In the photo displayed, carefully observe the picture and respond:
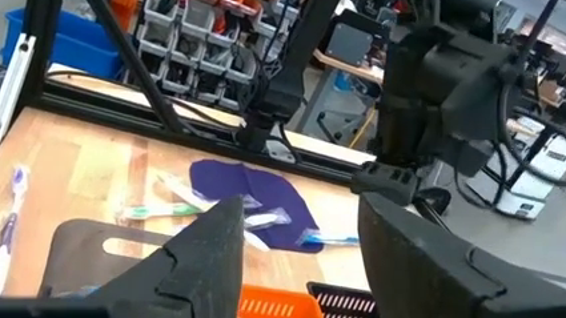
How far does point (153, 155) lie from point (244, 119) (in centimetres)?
17.4

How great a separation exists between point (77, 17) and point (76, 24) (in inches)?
1.42

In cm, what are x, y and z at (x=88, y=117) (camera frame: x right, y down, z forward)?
(-29.8, -6.3, 63.5)

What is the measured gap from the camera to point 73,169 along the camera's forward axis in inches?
21.03

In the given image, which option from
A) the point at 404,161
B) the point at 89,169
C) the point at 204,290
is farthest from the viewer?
the point at 89,169

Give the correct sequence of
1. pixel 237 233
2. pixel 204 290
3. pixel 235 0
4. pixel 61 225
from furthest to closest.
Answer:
1. pixel 235 0
2. pixel 61 225
3. pixel 237 233
4. pixel 204 290

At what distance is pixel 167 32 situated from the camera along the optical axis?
7.068 ft

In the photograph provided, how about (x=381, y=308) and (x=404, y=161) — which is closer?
(x=381, y=308)

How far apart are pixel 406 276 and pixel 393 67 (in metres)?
0.354

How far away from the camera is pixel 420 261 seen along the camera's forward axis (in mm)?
75

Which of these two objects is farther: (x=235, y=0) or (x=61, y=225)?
(x=235, y=0)

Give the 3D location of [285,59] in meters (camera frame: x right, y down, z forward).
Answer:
(0.003, -0.154, 0.655)

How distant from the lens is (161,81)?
2.218 m

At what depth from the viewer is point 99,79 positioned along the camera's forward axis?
75.5cm

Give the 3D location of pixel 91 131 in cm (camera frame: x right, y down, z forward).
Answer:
(-28.8, -4.2, 62.4)

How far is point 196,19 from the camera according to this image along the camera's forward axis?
216.5 cm

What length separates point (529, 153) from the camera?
3.476m

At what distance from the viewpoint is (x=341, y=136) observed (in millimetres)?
3640

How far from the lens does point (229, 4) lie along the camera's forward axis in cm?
215.8

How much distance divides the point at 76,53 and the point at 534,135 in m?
3.276

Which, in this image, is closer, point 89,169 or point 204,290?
point 204,290

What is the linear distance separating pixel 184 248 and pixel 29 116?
62.1cm

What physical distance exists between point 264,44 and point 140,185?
1.841 metres
